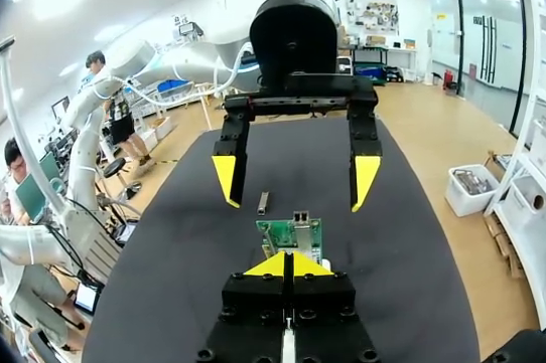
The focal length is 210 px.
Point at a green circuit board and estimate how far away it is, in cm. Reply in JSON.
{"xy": [297, 233], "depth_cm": 20.3}
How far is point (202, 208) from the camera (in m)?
0.446
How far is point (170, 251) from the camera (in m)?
0.356
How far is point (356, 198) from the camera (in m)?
0.142
